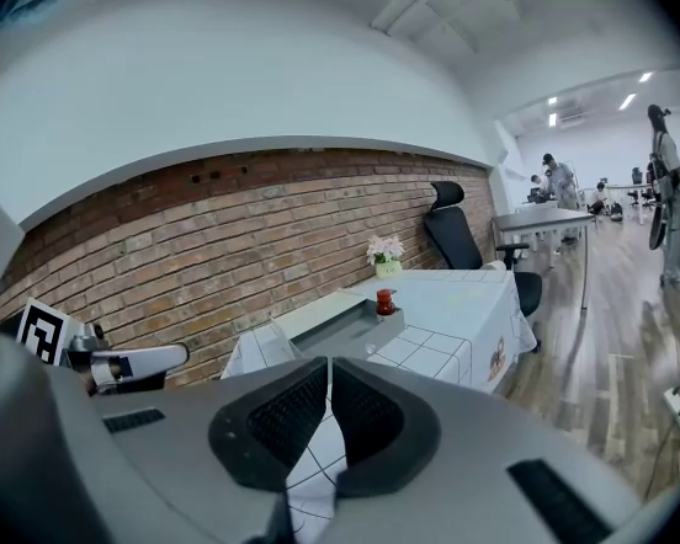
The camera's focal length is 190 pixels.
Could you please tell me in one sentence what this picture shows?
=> It is a wide-angle view over a gripper's dark jaws towards a table with a white, grid-patterned cloth, set against a brick wall in a large room where people are visible in the background.
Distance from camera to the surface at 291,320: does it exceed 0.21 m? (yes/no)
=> Yes.
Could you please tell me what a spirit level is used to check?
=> Whether a surface is level or plumb.
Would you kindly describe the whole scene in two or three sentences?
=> A gripper with dark jaws fills the foreground, facing a table covered in a white cloth with grid lines, on which there are a grey tray, a small reddish-brown object and a pot of pale flowers. A brick wall runs behind the table, with a black office chair beside it. To the right, a bright room with a wood-look floor stretches back to more tables and several people.
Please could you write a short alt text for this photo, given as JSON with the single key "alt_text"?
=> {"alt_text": "Wide-angle view from a gripper facing a cloth-covered table with a tray and potted flowers, beside a brick wall and a black office chair"}
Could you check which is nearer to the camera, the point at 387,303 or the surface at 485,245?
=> The point at 387,303.
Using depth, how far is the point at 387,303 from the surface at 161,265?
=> 0.752 m.
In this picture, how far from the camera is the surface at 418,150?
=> 1.085 m.
